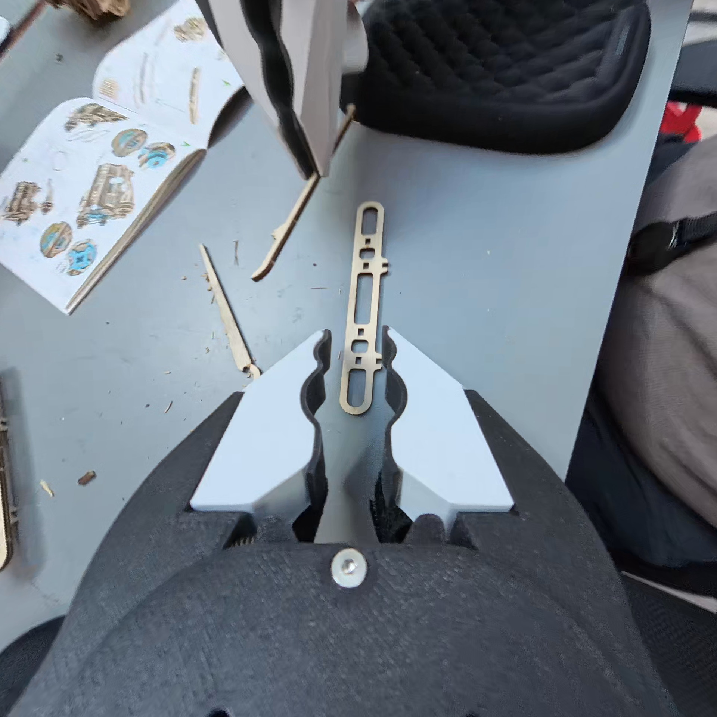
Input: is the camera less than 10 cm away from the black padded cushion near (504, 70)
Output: Nope
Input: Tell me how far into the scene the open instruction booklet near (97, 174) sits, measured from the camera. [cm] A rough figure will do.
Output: Approx. 22 cm
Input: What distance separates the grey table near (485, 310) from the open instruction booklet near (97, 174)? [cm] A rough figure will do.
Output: Approx. 29 cm
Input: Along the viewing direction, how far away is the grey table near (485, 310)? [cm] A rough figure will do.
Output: Approx. 16 cm
